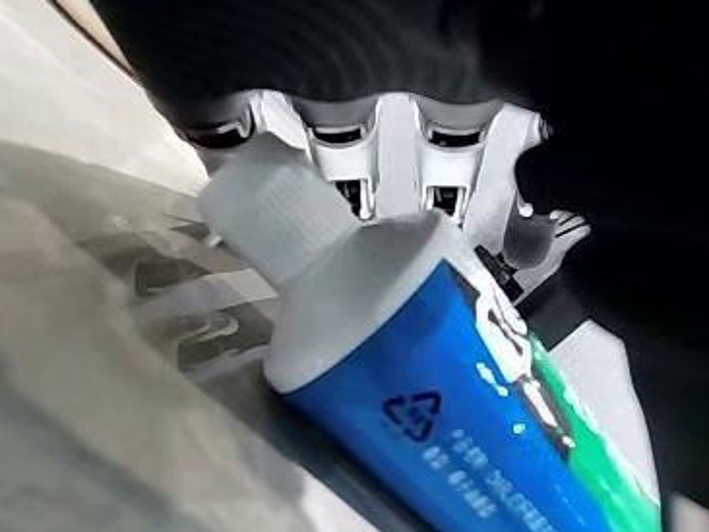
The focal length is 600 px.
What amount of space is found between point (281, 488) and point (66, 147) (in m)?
0.093

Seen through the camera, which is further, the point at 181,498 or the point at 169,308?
the point at 169,308

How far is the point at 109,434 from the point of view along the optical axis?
4.18 inches

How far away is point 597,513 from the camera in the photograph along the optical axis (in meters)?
0.147

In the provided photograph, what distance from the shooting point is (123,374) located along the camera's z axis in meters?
0.116

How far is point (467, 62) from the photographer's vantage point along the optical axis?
74 millimetres

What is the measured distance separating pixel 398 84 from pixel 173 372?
0.242 ft

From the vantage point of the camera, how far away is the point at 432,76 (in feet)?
0.290

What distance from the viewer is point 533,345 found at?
5.83 inches

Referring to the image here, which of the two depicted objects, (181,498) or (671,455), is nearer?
(671,455)

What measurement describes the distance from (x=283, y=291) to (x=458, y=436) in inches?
2.02

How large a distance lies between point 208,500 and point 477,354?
64mm

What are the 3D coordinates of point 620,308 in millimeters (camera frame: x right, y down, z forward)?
(30, 5, 65)

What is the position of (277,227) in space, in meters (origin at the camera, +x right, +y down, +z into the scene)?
(-0.016, -0.008, 0.130)

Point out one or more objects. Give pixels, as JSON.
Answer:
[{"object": "tube", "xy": [452, 443]}]

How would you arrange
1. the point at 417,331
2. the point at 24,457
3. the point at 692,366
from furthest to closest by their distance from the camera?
the point at 417,331, the point at 24,457, the point at 692,366

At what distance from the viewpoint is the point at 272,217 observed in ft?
0.424

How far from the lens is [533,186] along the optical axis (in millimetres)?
71
